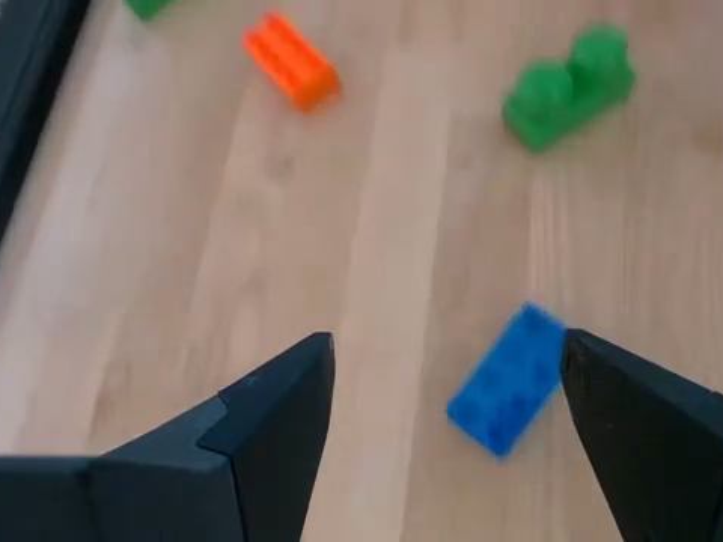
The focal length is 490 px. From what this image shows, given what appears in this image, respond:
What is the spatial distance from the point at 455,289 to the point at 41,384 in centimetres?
25.7

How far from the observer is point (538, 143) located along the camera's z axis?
0.25 m

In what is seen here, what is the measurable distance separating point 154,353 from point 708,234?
303 millimetres

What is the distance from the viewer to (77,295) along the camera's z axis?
32.3 cm

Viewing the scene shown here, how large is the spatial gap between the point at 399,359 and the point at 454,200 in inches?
3.56

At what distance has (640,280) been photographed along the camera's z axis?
223 mm

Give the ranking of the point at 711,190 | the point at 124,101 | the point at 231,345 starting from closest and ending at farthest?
1. the point at 711,190
2. the point at 231,345
3. the point at 124,101

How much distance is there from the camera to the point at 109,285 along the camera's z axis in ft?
1.04

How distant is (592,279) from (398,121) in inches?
5.65

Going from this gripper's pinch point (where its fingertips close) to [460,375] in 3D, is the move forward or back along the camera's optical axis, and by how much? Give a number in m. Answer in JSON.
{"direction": "forward", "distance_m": 0.128}

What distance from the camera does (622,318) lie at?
221 mm

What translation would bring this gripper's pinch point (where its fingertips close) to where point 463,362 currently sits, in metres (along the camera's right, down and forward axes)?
(0.031, 0.025, 0.130)

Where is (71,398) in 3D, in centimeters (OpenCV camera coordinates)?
(-17.1, 7.5, 30.1)

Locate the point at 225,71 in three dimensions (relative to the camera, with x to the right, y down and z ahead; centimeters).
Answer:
(-9.3, -13.7, 34.4)

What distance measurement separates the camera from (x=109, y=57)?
38.2 centimetres

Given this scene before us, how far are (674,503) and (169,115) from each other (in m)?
0.36

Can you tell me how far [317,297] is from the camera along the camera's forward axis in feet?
0.89

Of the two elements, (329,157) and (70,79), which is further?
(70,79)

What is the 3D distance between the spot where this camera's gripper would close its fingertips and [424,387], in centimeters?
13.8

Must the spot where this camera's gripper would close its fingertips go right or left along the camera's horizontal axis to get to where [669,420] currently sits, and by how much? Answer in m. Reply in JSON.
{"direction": "right", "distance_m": 0.024}

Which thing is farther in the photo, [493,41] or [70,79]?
[70,79]

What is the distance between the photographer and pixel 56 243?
342 mm

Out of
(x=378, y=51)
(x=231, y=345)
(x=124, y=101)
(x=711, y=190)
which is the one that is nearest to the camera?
(x=711, y=190)

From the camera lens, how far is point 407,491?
22.8 centimetres

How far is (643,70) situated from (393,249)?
16.8 centimetres

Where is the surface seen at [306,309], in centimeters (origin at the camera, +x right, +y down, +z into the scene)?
(-2.9, 2.1, 27.2)

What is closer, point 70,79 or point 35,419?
point 35,419
